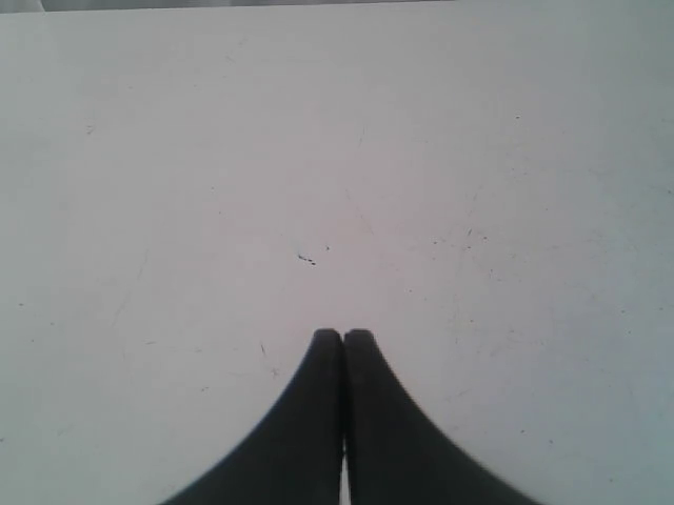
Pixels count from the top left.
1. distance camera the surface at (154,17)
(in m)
about 0.633 m
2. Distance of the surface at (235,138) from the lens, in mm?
about 427 mm
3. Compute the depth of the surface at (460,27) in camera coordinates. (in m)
about 0.593 m
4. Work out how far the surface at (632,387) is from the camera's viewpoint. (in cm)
about 25.0 cm
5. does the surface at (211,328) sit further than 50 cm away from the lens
no
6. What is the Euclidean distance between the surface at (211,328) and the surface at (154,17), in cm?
about 49.3 cm
